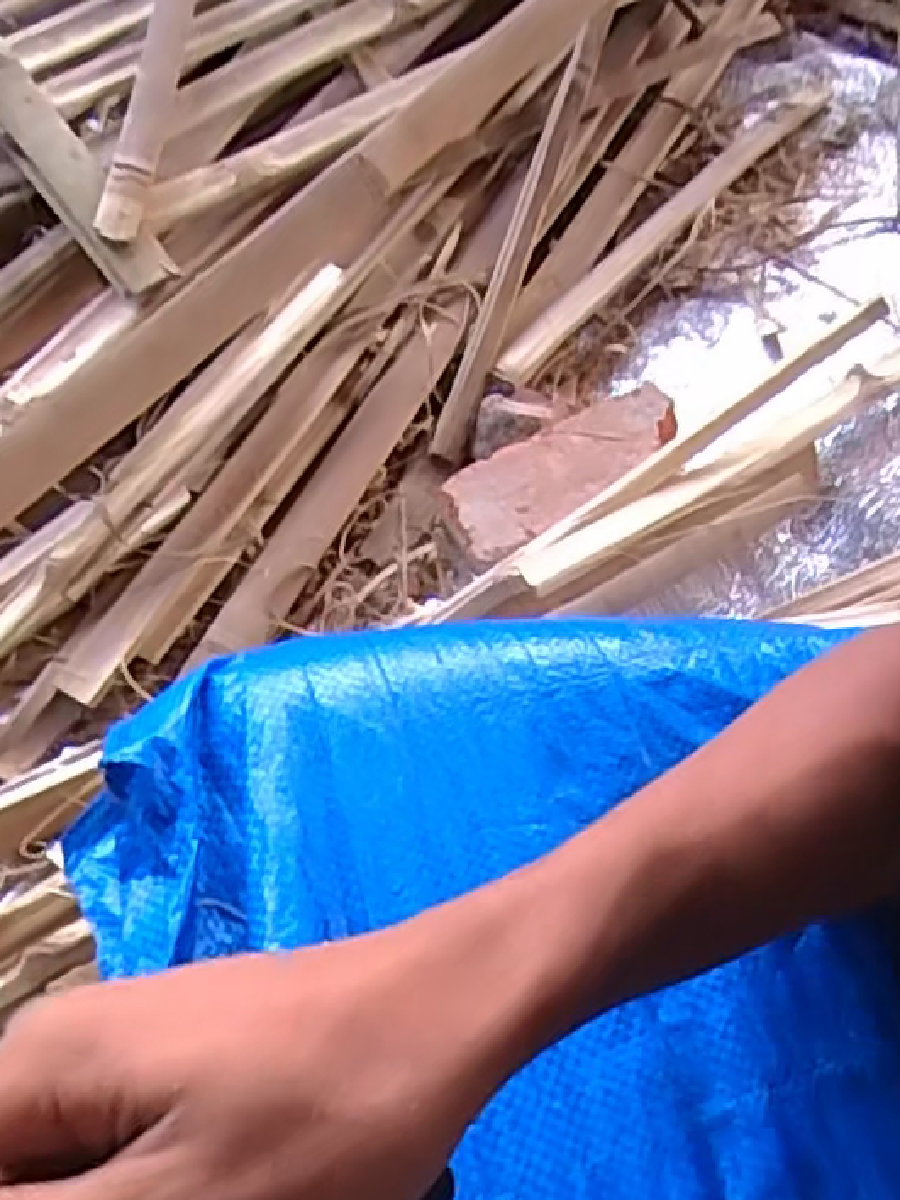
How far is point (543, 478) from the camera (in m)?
0.634
